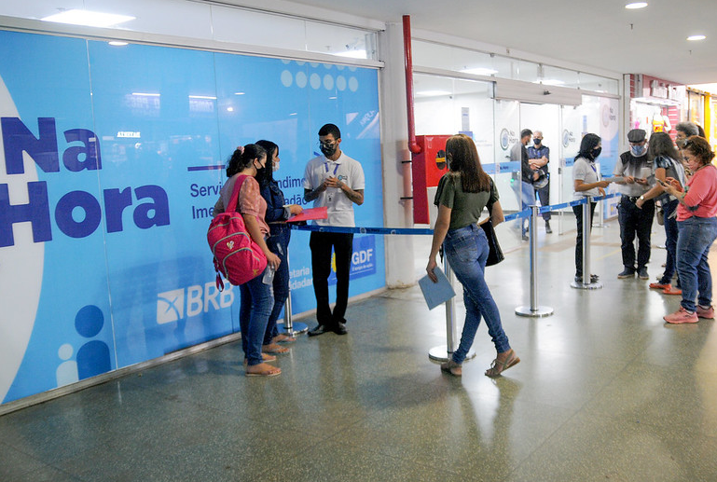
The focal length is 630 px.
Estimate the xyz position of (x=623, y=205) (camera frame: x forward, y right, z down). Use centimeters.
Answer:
(650, 275, -37)

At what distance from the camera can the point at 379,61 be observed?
6502 mm

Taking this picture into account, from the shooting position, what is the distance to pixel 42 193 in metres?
3.88

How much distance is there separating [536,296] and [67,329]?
12.1ft

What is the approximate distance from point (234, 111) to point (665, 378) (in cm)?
364

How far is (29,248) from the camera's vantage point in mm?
3837

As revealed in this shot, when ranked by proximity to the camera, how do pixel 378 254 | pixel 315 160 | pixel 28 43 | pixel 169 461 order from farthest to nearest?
1. pixel 378 254
2. pixel 315 160
3. pixel 28 43
4. pixel 169 461

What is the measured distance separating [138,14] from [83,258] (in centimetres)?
175

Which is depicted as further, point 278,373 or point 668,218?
point 668,218

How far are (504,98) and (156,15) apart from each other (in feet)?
17.5

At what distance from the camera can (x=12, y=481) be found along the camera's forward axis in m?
2.95

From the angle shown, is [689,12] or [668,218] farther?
[689,12]

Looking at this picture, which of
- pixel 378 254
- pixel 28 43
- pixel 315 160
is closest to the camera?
pixel 28 43

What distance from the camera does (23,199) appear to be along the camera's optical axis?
3.80m

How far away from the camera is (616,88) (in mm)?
13273

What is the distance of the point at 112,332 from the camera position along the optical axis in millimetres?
4300

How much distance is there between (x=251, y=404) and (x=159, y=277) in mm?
1367

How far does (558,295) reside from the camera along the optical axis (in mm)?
6067

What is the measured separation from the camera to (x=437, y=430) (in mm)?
3203

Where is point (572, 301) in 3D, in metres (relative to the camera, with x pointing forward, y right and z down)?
(5.78, 1.97, 0.56)

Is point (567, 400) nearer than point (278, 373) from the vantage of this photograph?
Yes

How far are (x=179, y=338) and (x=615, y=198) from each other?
10.3 meters

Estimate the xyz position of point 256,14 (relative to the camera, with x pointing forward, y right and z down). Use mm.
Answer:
(5304, -862, -1921)
